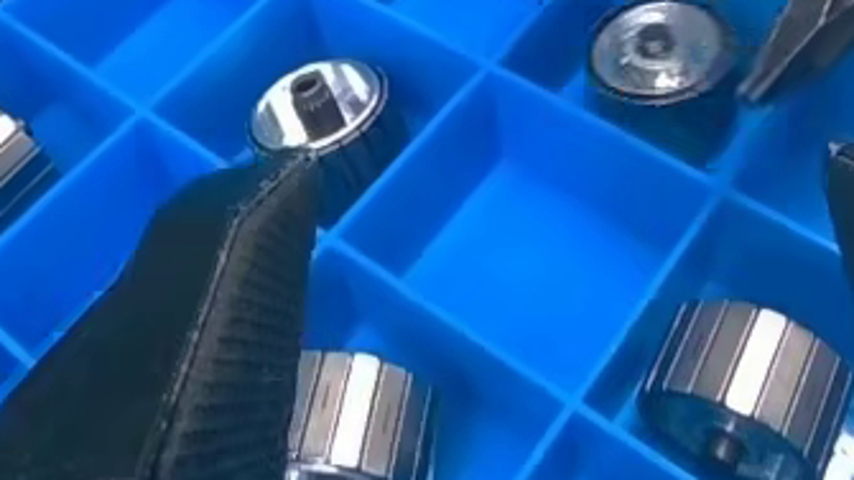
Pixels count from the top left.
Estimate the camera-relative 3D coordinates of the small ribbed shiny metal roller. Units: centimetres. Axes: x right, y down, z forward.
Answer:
[5.0, 5.2, 17.3]
